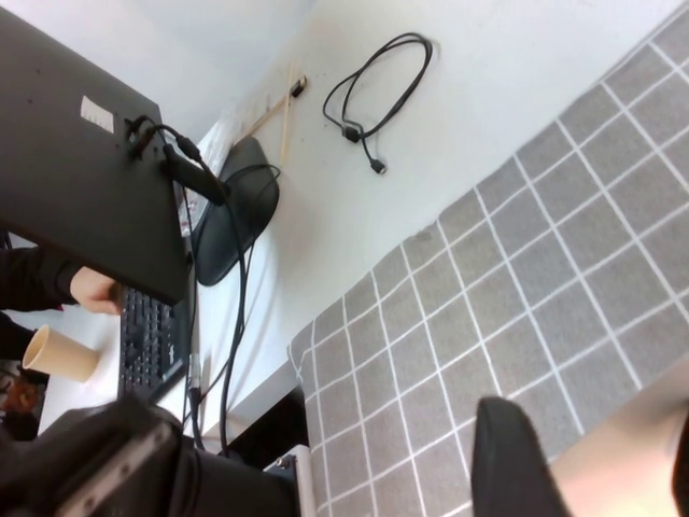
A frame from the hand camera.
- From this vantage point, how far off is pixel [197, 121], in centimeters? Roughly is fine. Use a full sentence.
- From the viewpoint of this photo, pixel [197, 121] is 117 centimeters away.
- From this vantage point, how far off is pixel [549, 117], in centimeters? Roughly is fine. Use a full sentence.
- From the viewpoint of this photo, pixel [549, 117] is 48 centimeters away.
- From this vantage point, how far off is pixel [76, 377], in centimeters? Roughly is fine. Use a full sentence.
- From the viewpoint of this photo, pixel [76, 377] is 101 centimeters away.
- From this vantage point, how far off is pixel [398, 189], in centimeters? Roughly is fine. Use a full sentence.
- From the viewpoint of this photo, pixel [398, 189] is 60 centimeters away.
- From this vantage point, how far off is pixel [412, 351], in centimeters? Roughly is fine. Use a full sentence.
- From the viewpoint of this photo, pixel [412, 351] is 49 centimeters away.
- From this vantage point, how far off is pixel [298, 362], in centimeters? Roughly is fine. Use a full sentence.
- From the viewpoint of this photo, pixel [298, 362] is 60 centimeters away.
